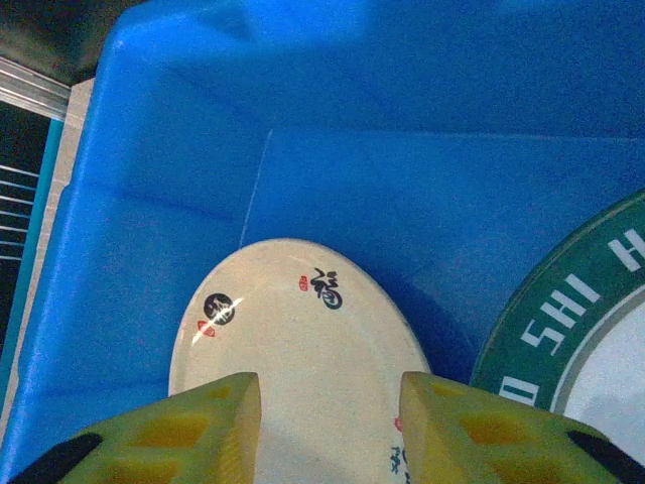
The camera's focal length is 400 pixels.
[request] depth check: pixel (619, 297) vs pixel (17, 169), which is farther
[reply] pixel (17, 169)
[request] How far back from pixel (197, 31) is pixel (101, 398) along the optical axis (centimetres)?
[reply] 5.1 cm
[request] How far apart, point to point, are pixel (17, 169) and pixel (499, 204) (centimetres)?
[reply] 57.3 cm
[request] does pixel (499, 204) exceed 8 cm in distance from the camera
[reply] yes
